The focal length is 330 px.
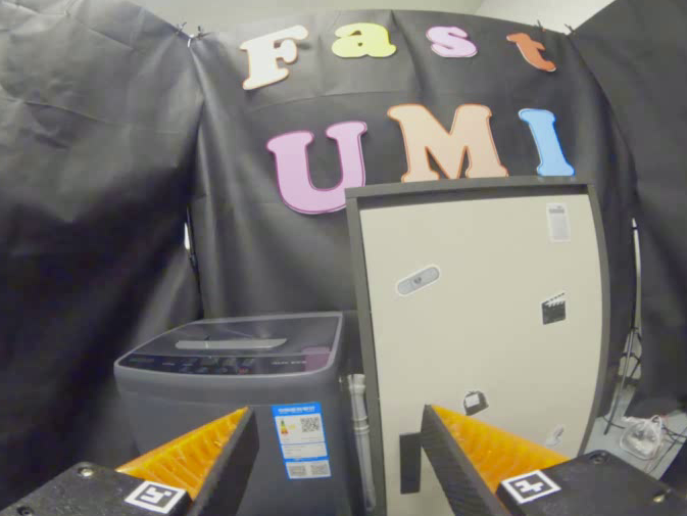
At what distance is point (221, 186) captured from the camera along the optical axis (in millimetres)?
660

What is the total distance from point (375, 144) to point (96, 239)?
57.8 cm

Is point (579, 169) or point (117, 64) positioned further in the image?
point (579, 169)

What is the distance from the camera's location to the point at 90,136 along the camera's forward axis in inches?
17.06

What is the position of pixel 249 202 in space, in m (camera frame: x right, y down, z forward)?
(-0.192, -0.131, 0.661)

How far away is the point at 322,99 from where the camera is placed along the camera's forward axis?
0.66 m

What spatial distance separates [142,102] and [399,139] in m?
0.57

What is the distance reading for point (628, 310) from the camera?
0.64 metres

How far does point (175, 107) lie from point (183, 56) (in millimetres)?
201

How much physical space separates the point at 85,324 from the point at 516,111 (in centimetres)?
103.1

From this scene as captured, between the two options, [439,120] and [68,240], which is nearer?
[68,240]

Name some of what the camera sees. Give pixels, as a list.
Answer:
- tall beige cabinet [487,353]
- grey hose [358,434]
- grey top-loading washing machine [236,404]

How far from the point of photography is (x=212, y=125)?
2.153 ft

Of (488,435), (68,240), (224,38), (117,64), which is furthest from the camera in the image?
(224,38)

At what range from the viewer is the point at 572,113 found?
0.66m

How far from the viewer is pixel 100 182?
1.553 feet

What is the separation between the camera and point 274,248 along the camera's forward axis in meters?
0.66

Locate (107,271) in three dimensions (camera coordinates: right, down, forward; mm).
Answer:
(-432, 22, 505)
